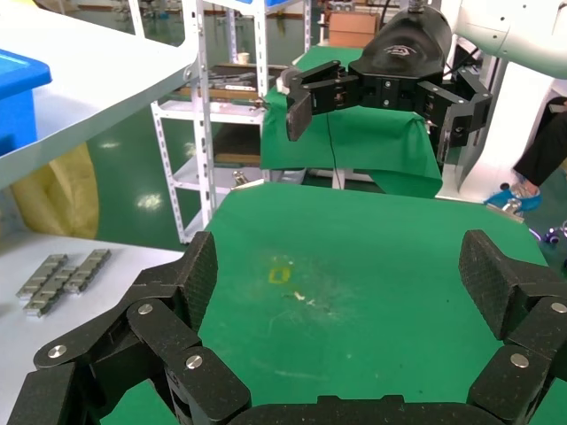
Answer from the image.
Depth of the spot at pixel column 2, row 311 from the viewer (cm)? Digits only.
68.6
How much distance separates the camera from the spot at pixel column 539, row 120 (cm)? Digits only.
176.9
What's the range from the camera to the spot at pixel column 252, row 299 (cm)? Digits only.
55.5
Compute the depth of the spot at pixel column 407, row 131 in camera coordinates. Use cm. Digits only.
130.7
